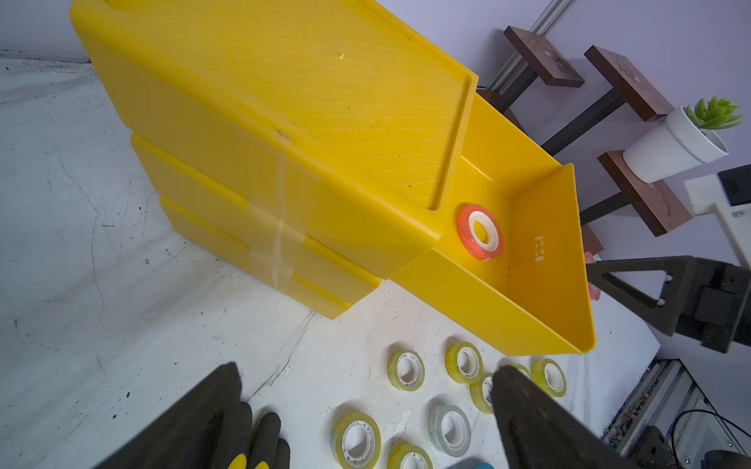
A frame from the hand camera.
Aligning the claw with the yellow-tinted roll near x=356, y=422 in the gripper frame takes 1 cm to the left and 20 cm down.
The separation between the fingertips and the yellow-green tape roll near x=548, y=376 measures 43 cm.
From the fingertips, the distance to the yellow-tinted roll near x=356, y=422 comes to 22 cm.
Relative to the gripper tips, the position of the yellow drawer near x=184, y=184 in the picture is higher.
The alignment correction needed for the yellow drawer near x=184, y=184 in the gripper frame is 13 cm to the left and 3 cm up.
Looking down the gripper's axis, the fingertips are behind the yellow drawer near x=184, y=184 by 12 cm.
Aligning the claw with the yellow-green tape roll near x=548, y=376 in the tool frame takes 27 cm to the right and 27 cm down.
